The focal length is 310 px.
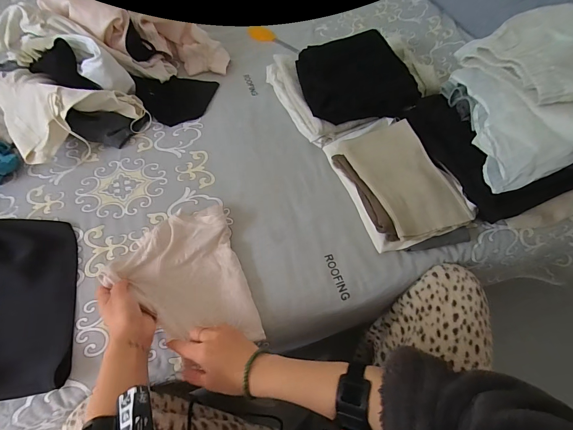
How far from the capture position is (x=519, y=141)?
0.480 m

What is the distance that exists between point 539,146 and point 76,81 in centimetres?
87.1

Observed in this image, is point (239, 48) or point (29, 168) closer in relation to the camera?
point (29, 168)

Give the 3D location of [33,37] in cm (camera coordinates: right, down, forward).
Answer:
(-52.3, -36.7, 64.5)

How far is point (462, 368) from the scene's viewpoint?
0.487 meters

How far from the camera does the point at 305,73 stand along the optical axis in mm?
715

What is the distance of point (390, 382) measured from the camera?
12.82 inches

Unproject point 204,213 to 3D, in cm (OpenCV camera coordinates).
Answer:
(-15.7, -0.3, 60.1)

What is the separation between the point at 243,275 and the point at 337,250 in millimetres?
179

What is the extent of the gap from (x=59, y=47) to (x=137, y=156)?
9.65 inches

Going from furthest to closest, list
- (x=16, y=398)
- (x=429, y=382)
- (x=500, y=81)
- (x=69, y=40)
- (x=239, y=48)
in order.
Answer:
(x=239, y=48) → (x=69, y=40) → (x=500, y=81) → (x=16, y=398) → (x=429, y=382)

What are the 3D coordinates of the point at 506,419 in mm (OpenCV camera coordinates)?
(166, 154, 235)

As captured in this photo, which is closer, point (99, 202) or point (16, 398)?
point (16, 398)

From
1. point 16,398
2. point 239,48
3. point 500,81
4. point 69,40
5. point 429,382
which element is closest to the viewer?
point 429,382

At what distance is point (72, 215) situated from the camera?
0.613 metres

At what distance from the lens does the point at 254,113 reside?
76.0 centimetres

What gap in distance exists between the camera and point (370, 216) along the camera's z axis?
22.84 inches

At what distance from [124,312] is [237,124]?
18.64 inches

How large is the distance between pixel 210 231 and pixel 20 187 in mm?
435

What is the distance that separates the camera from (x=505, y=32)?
52.7cm

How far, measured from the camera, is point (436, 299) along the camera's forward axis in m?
0.538

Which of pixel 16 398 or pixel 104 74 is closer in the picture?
pixel 16 398
